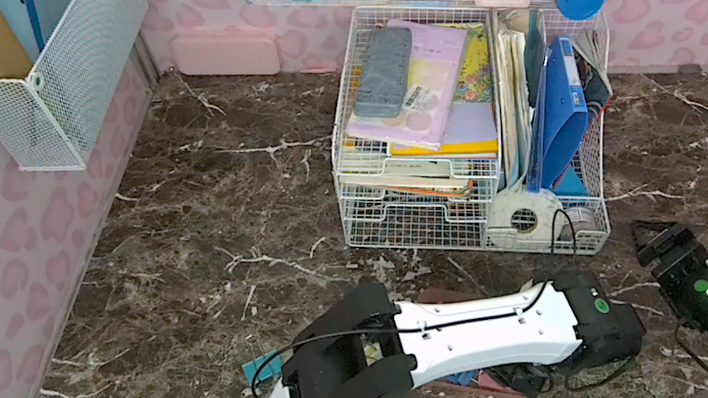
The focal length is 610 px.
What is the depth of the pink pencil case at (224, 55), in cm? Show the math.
True size ≈ 21.6 cm
Endpoints: (170, 55), (279, 55)
Apparent size = 279 - 170 = 109 px
Depth = focal length * true size / apparent size = 610 * 21.6 / 109 = 120.9 cm
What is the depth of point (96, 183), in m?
1.084
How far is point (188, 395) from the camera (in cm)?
84.6
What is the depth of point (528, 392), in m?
0.718
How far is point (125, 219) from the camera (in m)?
1.022
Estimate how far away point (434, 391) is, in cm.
84.7
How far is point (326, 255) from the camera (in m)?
0.979
